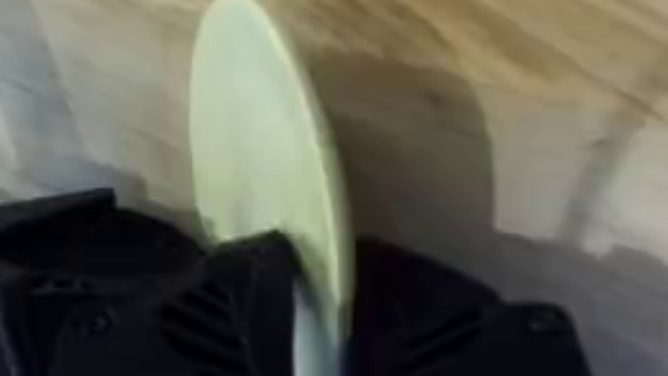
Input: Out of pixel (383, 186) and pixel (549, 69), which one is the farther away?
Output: Pixel (383, 186)
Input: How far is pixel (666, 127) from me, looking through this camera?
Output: Approx. 18.0 cm
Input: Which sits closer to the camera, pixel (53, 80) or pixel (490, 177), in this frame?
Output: Pixel (490, 177)
